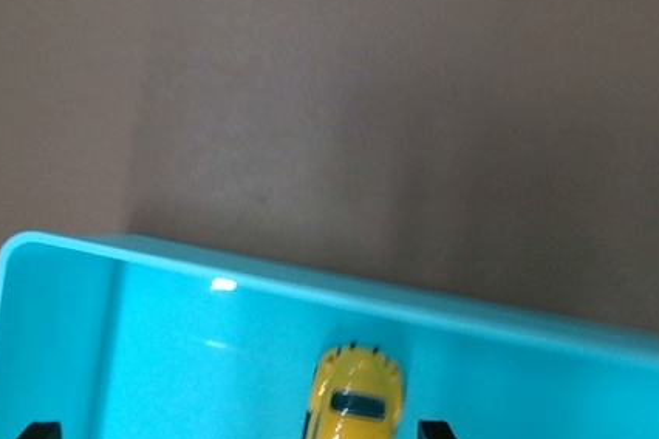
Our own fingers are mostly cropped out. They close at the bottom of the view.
### Tell me whether the yellow beetle car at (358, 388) is left or right of the end effector.
Right

### Tell me the gap between the fingertips and the teal bin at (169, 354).
146 mm

### Would moving the gripper 40 mm in its pointing direction leave it still before the yellow beetle car? Return a boolean.
True

